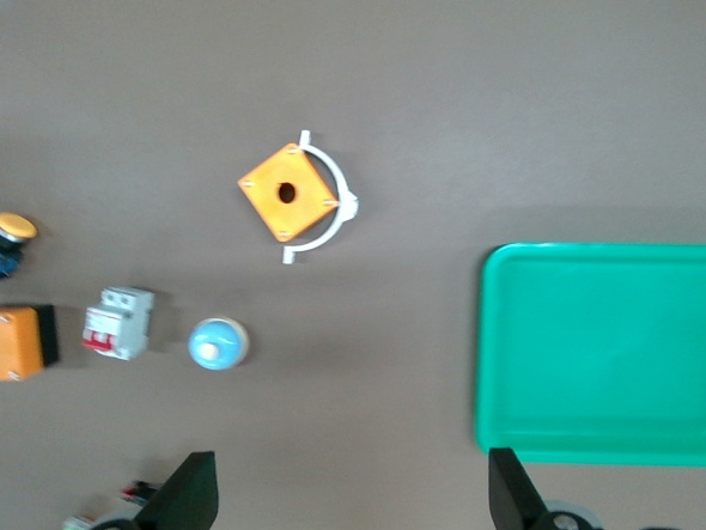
Please report the distance between the fingertips and the breaker. No need to be exact. Answer in a sentence.
Answer:
The breaker lies roughly 442 mm from the fingertips.
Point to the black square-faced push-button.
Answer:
I don't see any black square-faced push-button in this image.
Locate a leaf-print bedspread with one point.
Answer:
No leaf-print bedspread in view, so I can't say.
